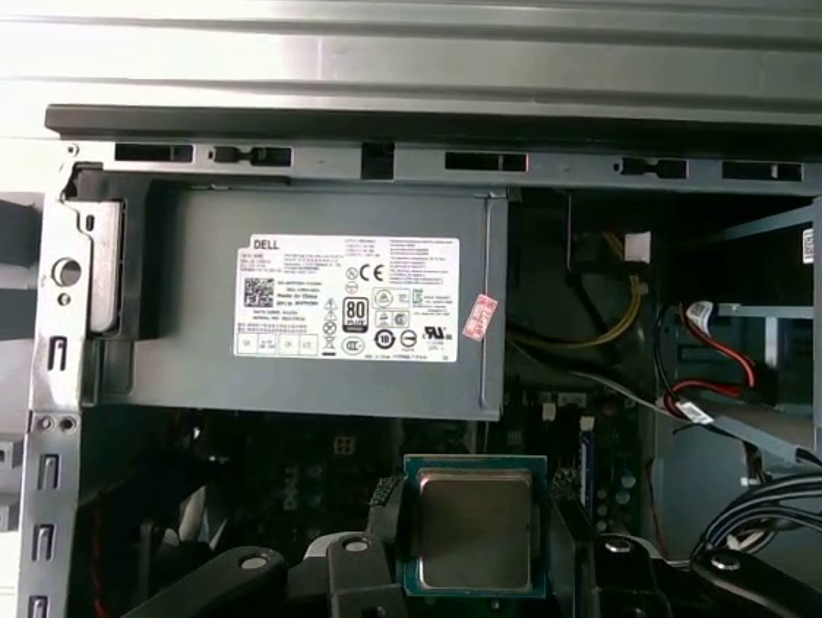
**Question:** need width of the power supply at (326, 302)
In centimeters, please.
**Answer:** Best guess: 7.8 centimeters.

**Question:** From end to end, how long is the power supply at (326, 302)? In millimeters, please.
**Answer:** Best guess, 117 millimeters.

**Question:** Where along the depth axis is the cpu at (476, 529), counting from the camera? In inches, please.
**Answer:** I'd say 5.9 inches.

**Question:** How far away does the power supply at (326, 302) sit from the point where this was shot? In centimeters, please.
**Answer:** It's roughly 20.1 centimeters from the lens.

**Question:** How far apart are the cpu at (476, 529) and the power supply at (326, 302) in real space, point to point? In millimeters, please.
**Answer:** roughly 90 millimeters

